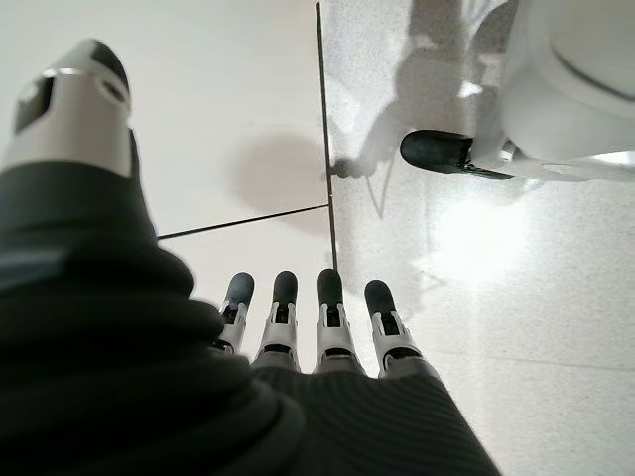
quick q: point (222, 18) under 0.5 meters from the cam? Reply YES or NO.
YES
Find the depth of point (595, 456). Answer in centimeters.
about 51.7 centimeters
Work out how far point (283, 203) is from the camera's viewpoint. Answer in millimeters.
about 382 millimeters
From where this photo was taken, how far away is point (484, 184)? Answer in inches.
about 21.2 inches
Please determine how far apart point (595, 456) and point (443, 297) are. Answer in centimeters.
about 33.5 centimeters
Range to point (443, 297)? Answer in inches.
about 22.6 inches
